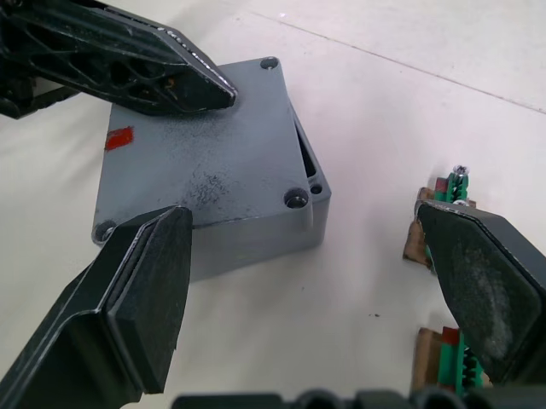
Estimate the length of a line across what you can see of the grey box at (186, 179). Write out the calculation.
Actual size ~ 8.1 cm
Edges: (96, 205), (309, 144)
Apparent size = sqrt((309 - 96)**2 + (205 - 144)**2) = 222 px
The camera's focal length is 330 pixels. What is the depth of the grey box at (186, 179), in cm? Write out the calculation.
Depth = focal length * actual size / apparent size = 330 * 8.1 / 222 = 12.0 cm
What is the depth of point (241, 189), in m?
0.11
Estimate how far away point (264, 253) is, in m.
0.14
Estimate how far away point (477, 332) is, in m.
0.07
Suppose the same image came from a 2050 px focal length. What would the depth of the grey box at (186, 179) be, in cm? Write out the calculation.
Depth = focal length * actual size / apparent size = 2050 * 8.1 / 222 = 74.8 cm
